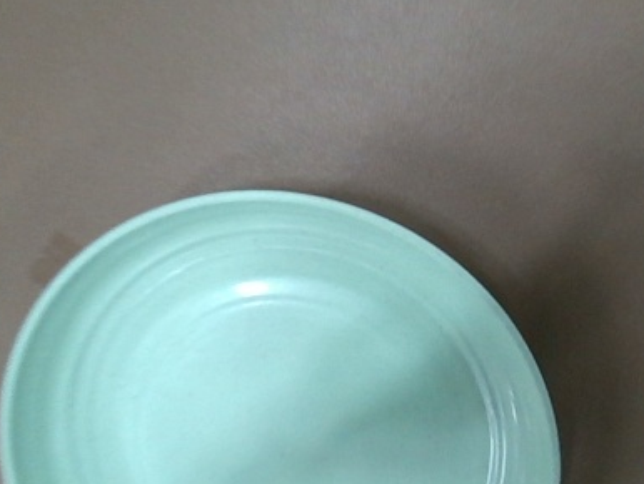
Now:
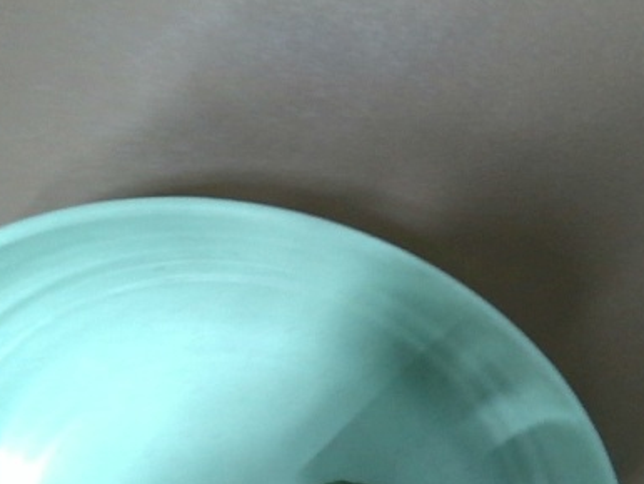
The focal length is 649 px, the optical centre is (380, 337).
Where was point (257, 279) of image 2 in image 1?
[318, 252]
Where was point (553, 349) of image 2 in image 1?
[520, 316]
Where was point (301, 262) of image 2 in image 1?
[347, 241]
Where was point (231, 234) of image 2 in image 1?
[304, 219]
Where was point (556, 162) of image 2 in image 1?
[524, 184]
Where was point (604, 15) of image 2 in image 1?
[558, 89]
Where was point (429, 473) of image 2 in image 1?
[428, 399]
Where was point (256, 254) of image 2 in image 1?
[318, 234]
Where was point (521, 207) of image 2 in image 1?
[499, 214]
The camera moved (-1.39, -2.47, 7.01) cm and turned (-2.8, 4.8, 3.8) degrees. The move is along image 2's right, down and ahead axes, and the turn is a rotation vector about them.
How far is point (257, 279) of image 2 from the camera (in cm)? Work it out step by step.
In image 1: (318, 252)
Lens distortion: small
Corrected for the turn = (318, 252) rotated by (2.8, -4.8, -3.8) degrees = (255, 225)
Parallax in y = 225 - 279 = -54 px
Pixels from centre = 225 - 337 = -112 px
Depth = (focal length * move down - pixels from centre * move ahead) / parallax = (649 * (-2.47) - (-112) * 7.01) / (-54) = (-1603.03 - (-785.12)) / (-54) = -817.91 / (-54) = 15.1 cm
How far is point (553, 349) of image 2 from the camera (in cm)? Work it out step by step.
In image 1: (520, 316)
Lens distortion: small
Corrected for the turn = (520, 316) rotated by (2.8, -4.8, -3.8) degrees = (462, 277)
Parallax in x = 462 - 553 = -91 px
Pixels from centre = 462 - 380 = 82 px
Depth = (focal length * move right - pixels from centre * move ahead) / parallax = (649 * (-1.39) - 82 * 7.01) / (-91) = (-902.11 - 574.82) / (-91) = -1476.93 / (-91) = 16.2 cm
